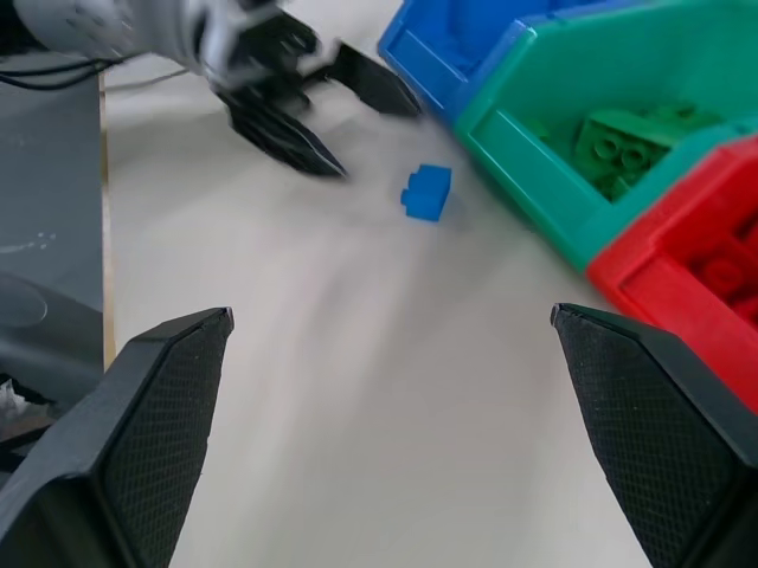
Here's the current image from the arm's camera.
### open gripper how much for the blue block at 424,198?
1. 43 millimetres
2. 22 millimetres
2. 22 millimetres

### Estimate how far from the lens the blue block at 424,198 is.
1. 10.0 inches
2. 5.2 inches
1. 10.0 inches

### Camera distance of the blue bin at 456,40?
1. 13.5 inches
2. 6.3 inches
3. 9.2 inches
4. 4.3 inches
1. 13.5 inches

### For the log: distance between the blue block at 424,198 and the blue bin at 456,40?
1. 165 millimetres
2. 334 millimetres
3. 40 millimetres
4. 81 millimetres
1. 165 millimetres

